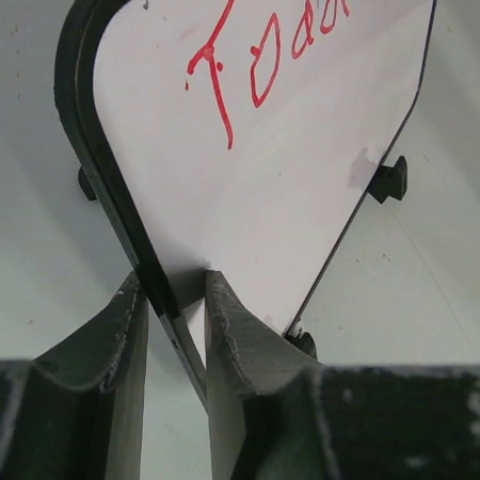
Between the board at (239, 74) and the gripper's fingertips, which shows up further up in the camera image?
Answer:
the board at (239, 74)
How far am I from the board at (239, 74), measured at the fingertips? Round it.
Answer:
about 3 inches
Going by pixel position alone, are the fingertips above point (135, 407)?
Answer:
yes
